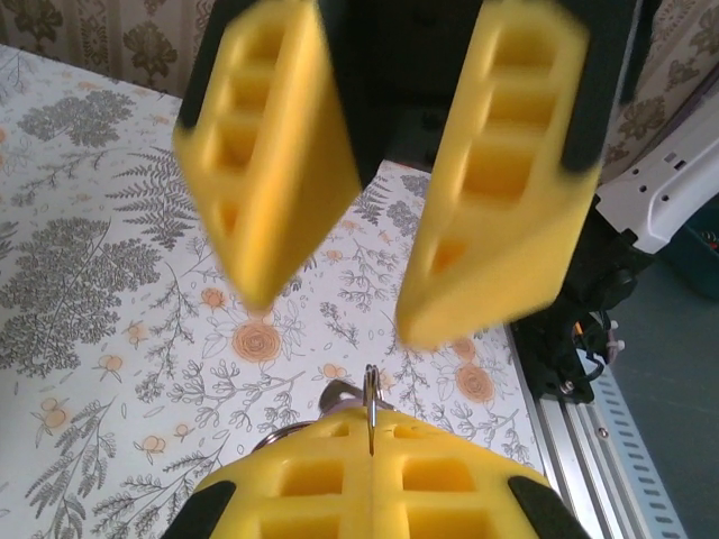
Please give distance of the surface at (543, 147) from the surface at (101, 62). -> Straight line: 70.9 cm.
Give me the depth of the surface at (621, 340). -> 50.8 cm.
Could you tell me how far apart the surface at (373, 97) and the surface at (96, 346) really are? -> I'd say 29.1 cm.
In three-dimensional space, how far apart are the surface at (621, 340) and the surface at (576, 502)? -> About 22.6 cm apart.
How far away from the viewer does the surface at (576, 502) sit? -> Maybe 35.5 cm.
